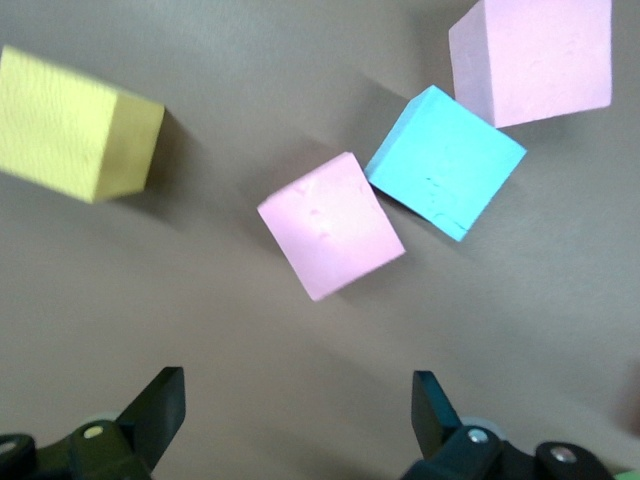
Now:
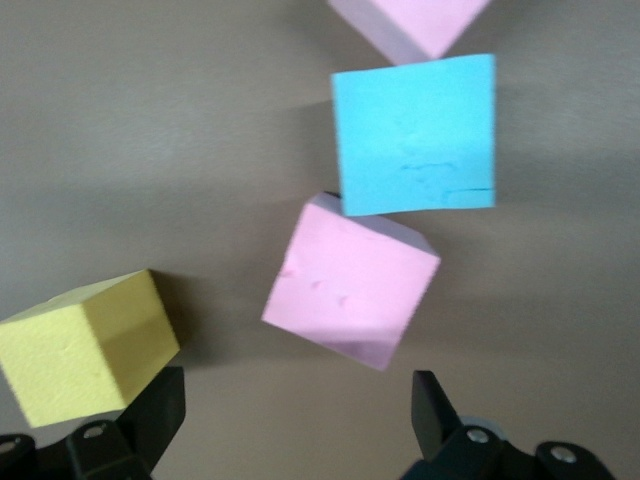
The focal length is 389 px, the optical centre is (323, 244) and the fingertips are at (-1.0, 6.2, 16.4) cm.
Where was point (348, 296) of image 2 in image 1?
[329, 235]
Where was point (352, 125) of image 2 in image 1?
[417, 126]
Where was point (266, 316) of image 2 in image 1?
[261, 209]
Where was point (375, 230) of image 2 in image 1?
[379, 204]
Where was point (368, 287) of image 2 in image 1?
[347, 238]
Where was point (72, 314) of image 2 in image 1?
[103, 99]
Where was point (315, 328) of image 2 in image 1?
[291, 242]
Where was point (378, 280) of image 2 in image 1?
[357, 238]
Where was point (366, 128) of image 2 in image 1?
[425, 135]
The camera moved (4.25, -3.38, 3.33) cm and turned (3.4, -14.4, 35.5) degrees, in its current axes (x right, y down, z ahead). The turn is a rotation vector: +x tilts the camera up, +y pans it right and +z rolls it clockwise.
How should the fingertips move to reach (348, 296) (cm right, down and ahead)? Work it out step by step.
Same point in image 1: (329, 235)
Lens distortion: small
Without the rotation = (329, 235) rotated by (-3.4, 14.4, -35.5) degrees = (423, 225)
Shift in x = 423 - 348 = 75 px
Pixels from centre = 423 - 323 = 100 px
Depth = (focal length * move right - pixels from centre * move ahead) / shift = (389 * 4.25 - 100 * 3.33) / 75 = (1653.25 - 333) / 75 = 1320.25 / 75 = 17.6 cm
Right of the camera = (x - centre x) * depth / focal length = (348 - 323) * 17.6 / 389 = 1.1 cm
Down from the camera = (y - centre y) * depth / focal length = (296 - 244) * 17.6 / 389 = 2.4 cm
From the fingertips = (right, down, depth) - fingertips = (1.1, 2.4, 17.6) - (-1.0, 6.2, 16.4) = (2.1, -3.8, 1.2) cm
Between the fingers? no
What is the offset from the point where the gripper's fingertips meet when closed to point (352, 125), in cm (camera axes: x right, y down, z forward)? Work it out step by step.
Same point in image 1: (417, 126)
Lens distortion: small
Without the rotation = (417, 126) rotated by (-3.4, 14.4, -35.5) degrees = (432, 78)
Shift in x = 432 - 352 = 80 px
Pixels from centre = 432 - 323 = 109 px
Depth = (focal length * move right - pixels from centre * move ahead) / shift = (389 * 4.25 - 109 * 3.33) / 80 = (1653.25 - 362.97) / 80 = 1290.28 / 80 = 16.1 cm
Right of the camera = (x - centre x) * depth / focal length = (352 - 323) * 16.1 / 389 = 1.2 cm
Down from the camera = (y - centre y) * depth / focal length = (125 - 244) * 16.1 / 389 = -4.9 cm
From the fingertips = (right, down, depth) - fingertips = (1.2, -4.9, 16.1) - (-1.0, 6.2, 16.4) = (2.2, -11.1, -0.3) cm
Between the fingers? no
